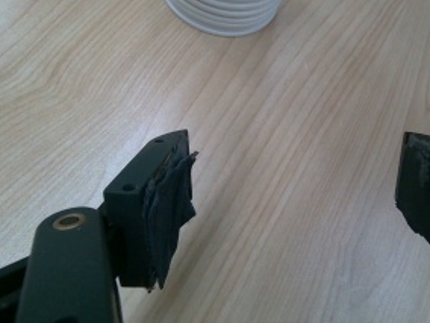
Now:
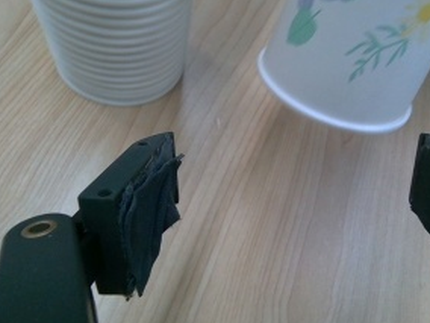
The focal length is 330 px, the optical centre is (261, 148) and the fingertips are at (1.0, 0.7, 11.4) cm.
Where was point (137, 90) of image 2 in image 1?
[235, 19]
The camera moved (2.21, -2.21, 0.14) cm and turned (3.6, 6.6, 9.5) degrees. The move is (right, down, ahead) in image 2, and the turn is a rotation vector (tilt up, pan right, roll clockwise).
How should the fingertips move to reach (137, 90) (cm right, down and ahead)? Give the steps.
Match in image 1: (235, 19)
Lens distortion: small
With the camera's turn undone = (235, 19) rotated by (-3.6, -6.6, -9.5) degrees = (178, 49)
Disparity in x = 178 - 137 = 41 px
Pixels from centre = 178 - 261 = -83 px
Depth = (focal length * move right - pixels from centre * move ahead) / disparity = (330 * 2.21 - (-83) * 0.14) / 41 = (729.3 - (-11.62)) / 41 = 740.92 / 41 = 18.1 cm
Right of the camera = (x - centre x) * depth / focal length = (137 - 261) * 18.1 / 330 = -6.8 cm
Down from the camera = (y - centre y) * depth / focal length = (90 - 148) * 18.1 / 330 = -3.2 cm
From the fingertips = (right, down, depth) - fingertips = (-6.8, -3.2, 18.1) - (1.0, 0.7, 11.4) = (-7.8, -3.9, 6.7) cm
Between the fingers? no
